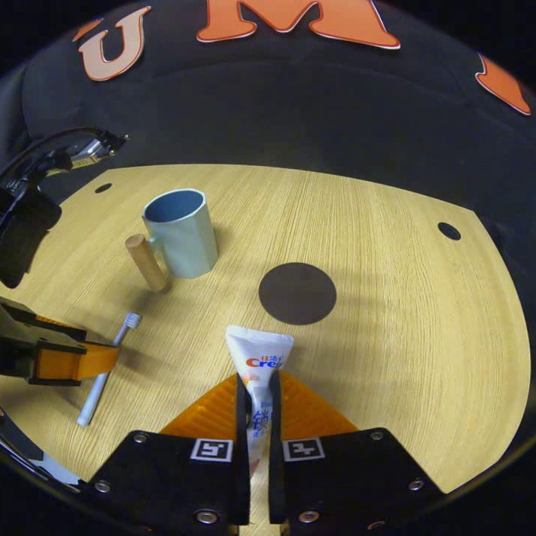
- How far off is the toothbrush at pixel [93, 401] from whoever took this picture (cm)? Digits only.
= 16.2
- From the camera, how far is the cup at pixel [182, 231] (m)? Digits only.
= 0.213
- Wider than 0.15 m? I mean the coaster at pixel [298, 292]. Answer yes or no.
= No
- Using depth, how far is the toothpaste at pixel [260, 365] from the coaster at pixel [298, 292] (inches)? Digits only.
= 5.0
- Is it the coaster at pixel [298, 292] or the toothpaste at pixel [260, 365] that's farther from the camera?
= coaster
